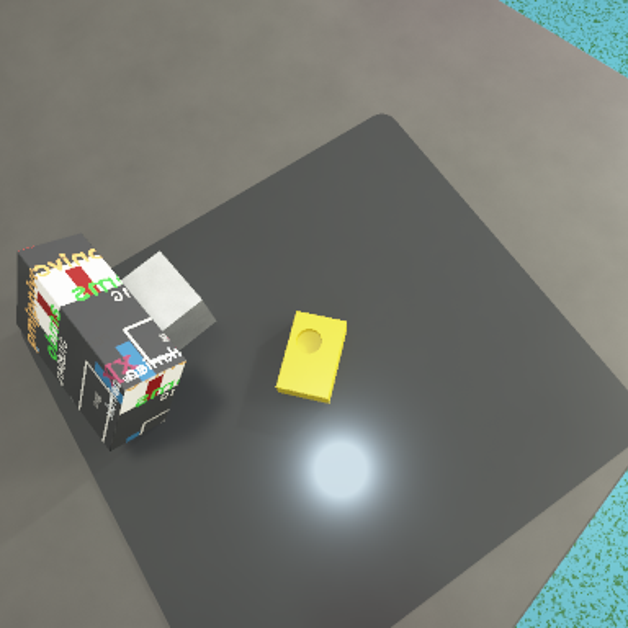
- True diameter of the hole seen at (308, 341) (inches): 0.8
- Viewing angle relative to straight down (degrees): 20
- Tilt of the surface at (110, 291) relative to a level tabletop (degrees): 32
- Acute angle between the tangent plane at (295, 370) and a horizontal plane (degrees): 0
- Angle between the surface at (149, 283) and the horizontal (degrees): 0
